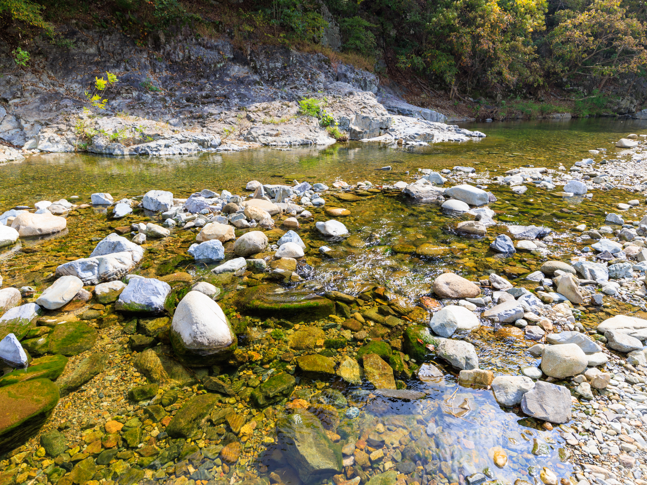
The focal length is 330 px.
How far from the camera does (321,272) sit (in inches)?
151

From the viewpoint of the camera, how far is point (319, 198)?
6382mm

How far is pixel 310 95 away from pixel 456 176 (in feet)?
37.5

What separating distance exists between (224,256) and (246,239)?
349mm

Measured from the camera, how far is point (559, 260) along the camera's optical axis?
3.97 meters

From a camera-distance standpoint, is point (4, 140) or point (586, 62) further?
point (586, 62)

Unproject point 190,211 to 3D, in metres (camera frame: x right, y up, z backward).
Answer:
(-2.36, 0.56, -5.80)

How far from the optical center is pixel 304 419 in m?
2.10

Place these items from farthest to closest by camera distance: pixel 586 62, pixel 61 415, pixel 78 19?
pixel 586 62 → pixel 78 19 → pixel 61 415

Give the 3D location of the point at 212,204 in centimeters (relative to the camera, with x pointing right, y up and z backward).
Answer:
(-205, 71, -604)

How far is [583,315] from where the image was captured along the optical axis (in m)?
3.00

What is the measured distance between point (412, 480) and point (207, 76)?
19.3m

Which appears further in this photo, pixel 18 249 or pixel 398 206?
pixel 398 206

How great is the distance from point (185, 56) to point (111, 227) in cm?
1571

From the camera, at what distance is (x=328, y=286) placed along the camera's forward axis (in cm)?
357

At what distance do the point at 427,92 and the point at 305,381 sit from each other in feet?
96.5

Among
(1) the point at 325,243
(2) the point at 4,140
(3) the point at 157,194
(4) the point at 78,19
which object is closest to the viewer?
(1) the point at 325,243

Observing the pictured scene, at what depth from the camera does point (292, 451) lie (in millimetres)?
1880

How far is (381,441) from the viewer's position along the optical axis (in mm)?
1944

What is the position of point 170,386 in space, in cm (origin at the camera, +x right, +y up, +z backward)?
(-109, -103, -234)

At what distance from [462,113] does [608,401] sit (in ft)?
91.1

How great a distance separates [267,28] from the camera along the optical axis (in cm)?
1975

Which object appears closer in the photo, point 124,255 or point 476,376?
point 476,376
